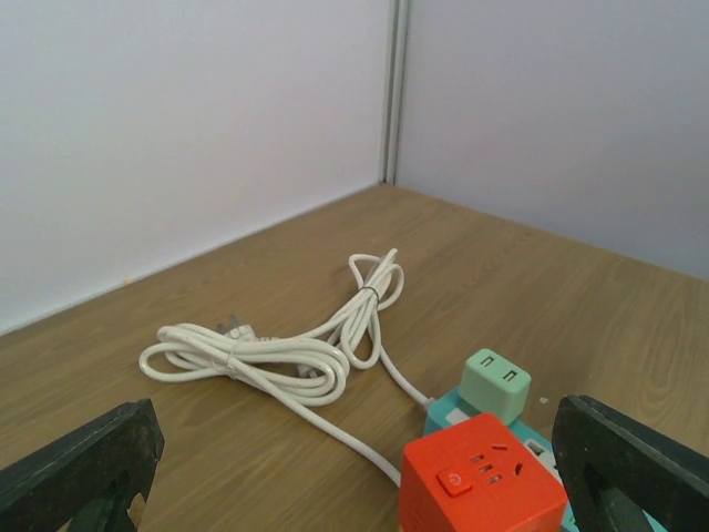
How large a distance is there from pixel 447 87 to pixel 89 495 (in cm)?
78.0

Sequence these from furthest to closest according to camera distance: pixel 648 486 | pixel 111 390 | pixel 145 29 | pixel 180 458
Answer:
pixel 145 29 > pixel 111 390 > pixel 180 458 > pixel 648 486

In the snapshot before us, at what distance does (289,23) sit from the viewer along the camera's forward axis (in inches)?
22.69

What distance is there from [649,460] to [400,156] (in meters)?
0.828

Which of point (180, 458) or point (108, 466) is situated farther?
point (180, 458)

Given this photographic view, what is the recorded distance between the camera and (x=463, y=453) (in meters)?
0.218

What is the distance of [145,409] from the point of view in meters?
0.088

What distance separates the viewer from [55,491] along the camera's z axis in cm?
6.3

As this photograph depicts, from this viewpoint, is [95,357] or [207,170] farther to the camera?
[207,170]

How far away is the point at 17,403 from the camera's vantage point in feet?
1.138

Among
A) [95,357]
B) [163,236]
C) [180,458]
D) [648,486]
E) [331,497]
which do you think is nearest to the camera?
[648,486]

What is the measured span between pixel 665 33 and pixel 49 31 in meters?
0.674

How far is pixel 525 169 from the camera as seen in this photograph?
702mm

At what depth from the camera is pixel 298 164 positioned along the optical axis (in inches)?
26.88

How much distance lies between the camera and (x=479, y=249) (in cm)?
60.9

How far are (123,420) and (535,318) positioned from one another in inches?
18.16

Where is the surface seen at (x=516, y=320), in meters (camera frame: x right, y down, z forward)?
(0.177, 0.054, 0.467)

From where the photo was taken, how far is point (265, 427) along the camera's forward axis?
33.7 cm

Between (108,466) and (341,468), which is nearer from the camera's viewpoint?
(108,466)

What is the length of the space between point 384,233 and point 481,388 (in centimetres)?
37.4

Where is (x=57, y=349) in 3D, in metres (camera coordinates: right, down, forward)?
(-0.276, 0.074, 0.402)

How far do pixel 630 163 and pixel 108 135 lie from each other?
26.10 inches

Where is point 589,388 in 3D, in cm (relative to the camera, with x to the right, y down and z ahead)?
(21.1, 10.5, 38.4)
